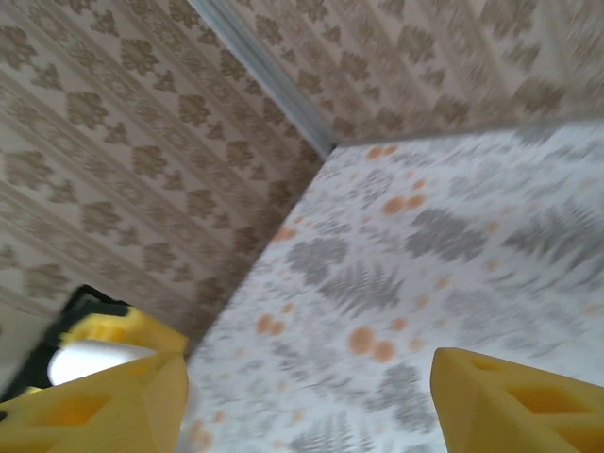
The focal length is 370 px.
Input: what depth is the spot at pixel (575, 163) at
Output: approximately 17.9 inches
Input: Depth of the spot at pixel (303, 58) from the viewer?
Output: approximately 29.7 inches
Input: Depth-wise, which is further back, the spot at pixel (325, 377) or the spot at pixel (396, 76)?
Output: the spot at pixel (396, 76)
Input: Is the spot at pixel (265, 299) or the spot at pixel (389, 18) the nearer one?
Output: the spot at pixel (389, 18)
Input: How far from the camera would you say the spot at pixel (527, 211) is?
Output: approximately 18.0 inches
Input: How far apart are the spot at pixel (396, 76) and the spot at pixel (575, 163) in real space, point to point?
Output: approximately 12.8 inches
